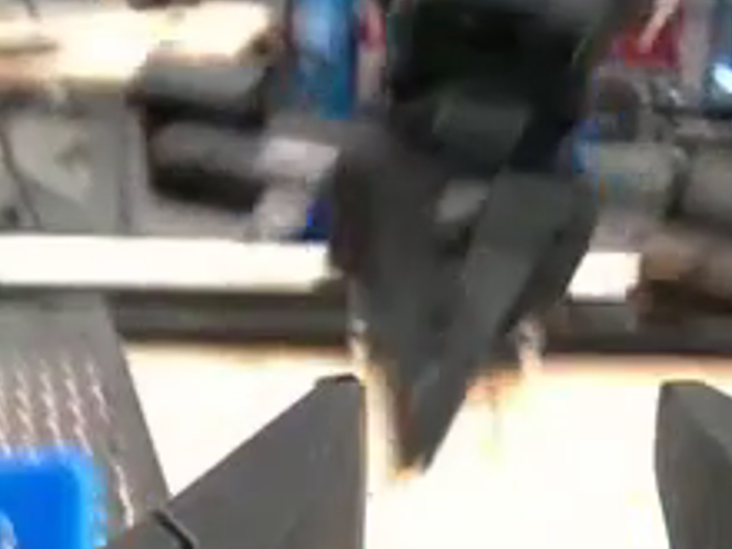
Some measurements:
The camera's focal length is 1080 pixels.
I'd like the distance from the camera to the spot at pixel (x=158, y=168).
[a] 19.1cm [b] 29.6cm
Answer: [b]
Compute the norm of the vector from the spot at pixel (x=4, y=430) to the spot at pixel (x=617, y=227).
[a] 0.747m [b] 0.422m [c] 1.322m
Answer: [b]
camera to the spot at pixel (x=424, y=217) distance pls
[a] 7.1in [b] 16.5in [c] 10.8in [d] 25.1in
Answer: [c]
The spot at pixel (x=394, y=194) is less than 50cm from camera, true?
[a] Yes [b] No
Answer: [a]
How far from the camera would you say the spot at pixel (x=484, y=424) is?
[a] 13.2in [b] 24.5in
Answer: [b]
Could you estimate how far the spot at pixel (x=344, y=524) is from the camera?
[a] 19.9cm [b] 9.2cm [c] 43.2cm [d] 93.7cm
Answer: [b]
